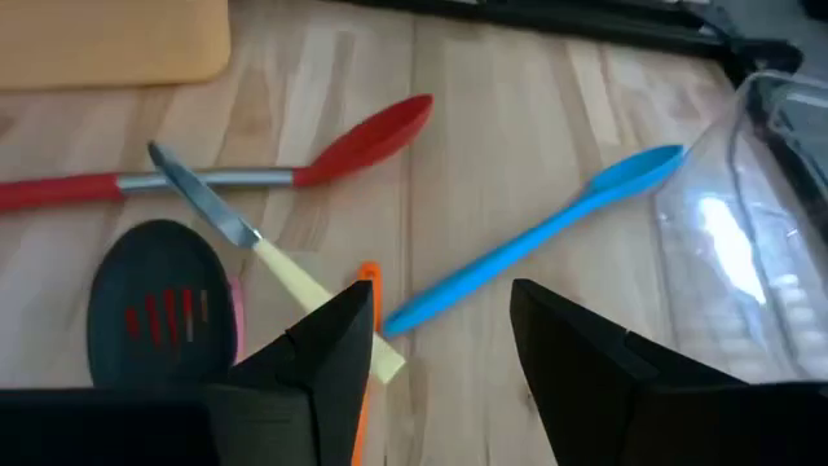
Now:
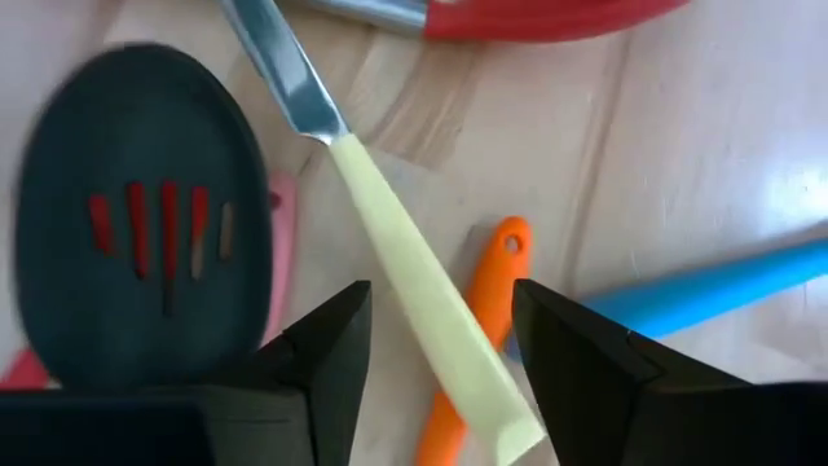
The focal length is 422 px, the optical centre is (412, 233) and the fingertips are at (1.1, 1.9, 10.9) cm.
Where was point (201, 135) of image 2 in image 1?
[185, 258]
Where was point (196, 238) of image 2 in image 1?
[187, 318]
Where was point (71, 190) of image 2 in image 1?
[116, 306]
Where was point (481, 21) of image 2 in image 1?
[324, 169]
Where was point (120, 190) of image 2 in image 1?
[143, 301]
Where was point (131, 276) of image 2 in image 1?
[153, 348]
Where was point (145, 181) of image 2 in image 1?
[155, 293]
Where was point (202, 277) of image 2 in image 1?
[193, 340]
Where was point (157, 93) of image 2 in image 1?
[161, 242]
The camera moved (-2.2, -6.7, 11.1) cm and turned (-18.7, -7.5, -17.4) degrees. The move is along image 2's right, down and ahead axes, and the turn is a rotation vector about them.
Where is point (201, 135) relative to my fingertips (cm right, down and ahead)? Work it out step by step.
Match in image 1: (185, 258)
Lens distortion: small
Without the rotation = (185, 258) rotated by (18.7, 7.5, 17.4) degrees = (264, 60)
Shift in y = 60 - 135 = -75 px
Pixels from centre = 60 - 233 = -173 px
Depth = (focal length × move down - pixels from centre × move ahead) / shift = (422 × (-6.7) - (-173) × 11.1) / (-75) = (-2827.4 - (-1920.3)) / (-75) = -907.1 / (-75) = 12.1 cm
Right of the camera = (x - centre x) × depth / focal length = (201 - 412) × 12.1 / 422 = -6.0 cm
Down from the camera = (y - centre y) × depth / focal length = (135 - 233) × 12.1 / 422 = -2.8 cm
Offset = (right, down, depth) - fingertips = (-6.0, -2.8, 12.1) - (1.1, 1.9, 10.9) = (-7.1, -4.7, 1.2) cm
If I closed now, would that point be between the fingertips? no
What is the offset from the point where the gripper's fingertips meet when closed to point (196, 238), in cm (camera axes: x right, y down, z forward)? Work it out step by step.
Match in image 1: (187, 318)
Lens distortion: small
Without the rotation = (187, 318) rotated by (18.7, 7.5, 17.4) degrees = (257, 120)
Shift in y = 120 - 238 = -118 px
Pixels from centre = 120 - 233 = -113 px
Depth = (focal length × move down - pixels from centre × move ahead) / shift = (422 × (-6.7) - (-113) × 11.1) / (-118) = (-2827.4 - (-1254.3)) / (-118) = -1573.1 / (-118) = 13.3 cm
Right of the camera = (x - centre x) × depth / focal length = (196 - 412) × 13.3 / 422 = -6.8 cm
Down from the camera = (y - centre y) × depth / focal length = (238 - 233) × 13.3 / 422 = 0.2 cm
Offset = (right, down, depth) - fingertips = (-6.8, 0.2, 13.3) - (1.1, 1.9, 10.9) = (-7.9, -1.7, 2.4) cm
If I closed now, would that point be between the fingertips? no
